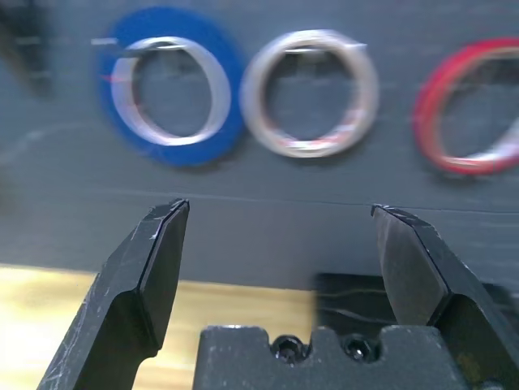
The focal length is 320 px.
The true width of the white tape roll near column 358, row 119 is 0.103 metres.
The camera depth at the white tape roll near column 358, row 119 is 0.239 metres.
